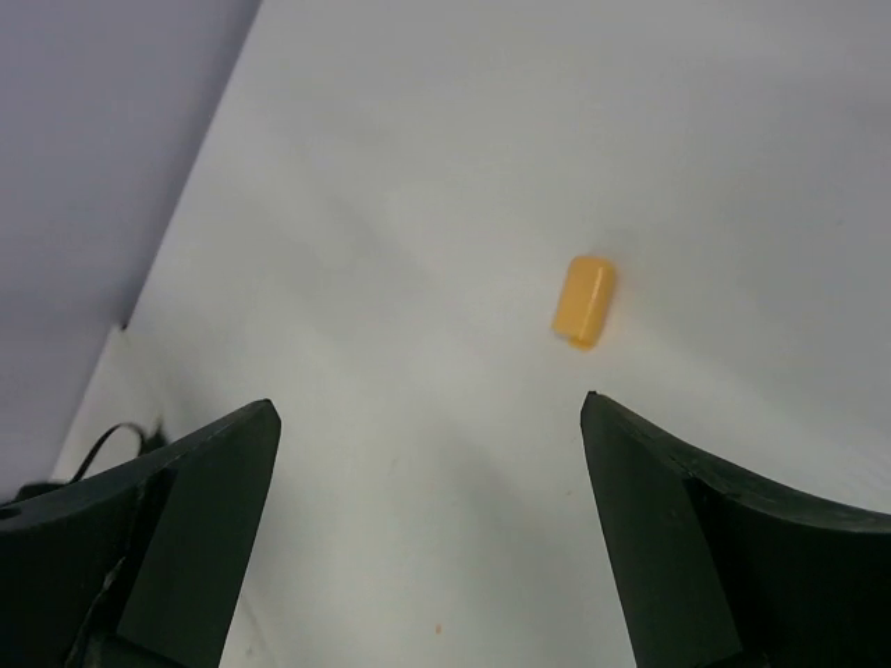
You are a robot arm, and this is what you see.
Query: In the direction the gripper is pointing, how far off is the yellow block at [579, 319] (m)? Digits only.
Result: 0.096
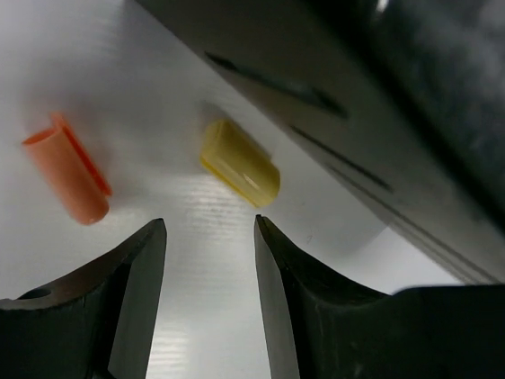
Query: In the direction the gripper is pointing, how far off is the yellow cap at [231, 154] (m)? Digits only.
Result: 0.023
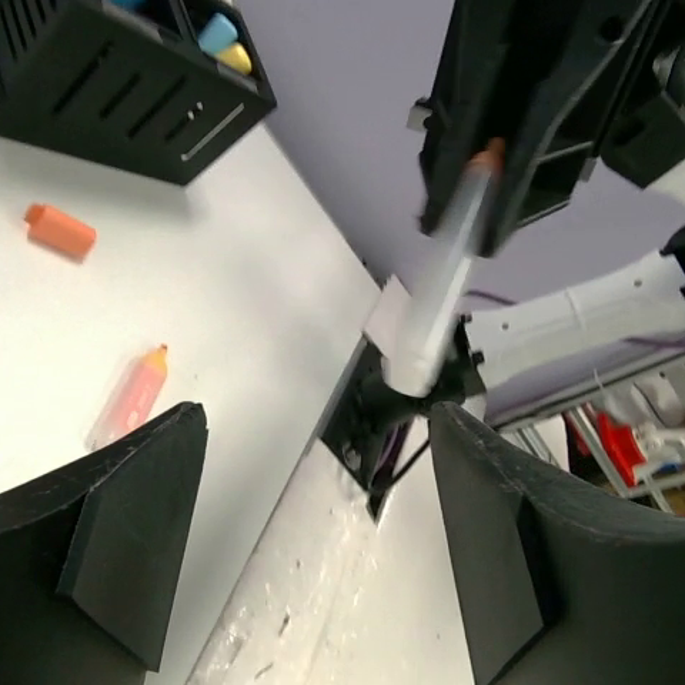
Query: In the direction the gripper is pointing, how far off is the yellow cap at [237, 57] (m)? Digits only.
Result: 0.400
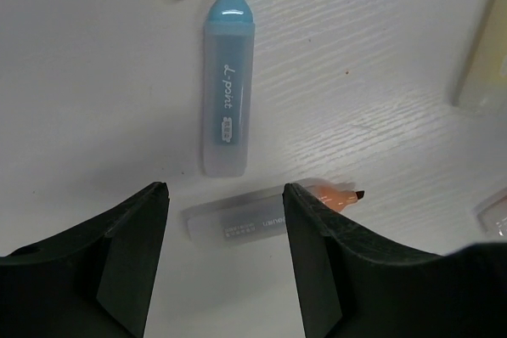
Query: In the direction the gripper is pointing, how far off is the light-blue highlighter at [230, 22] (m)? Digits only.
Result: 0.062
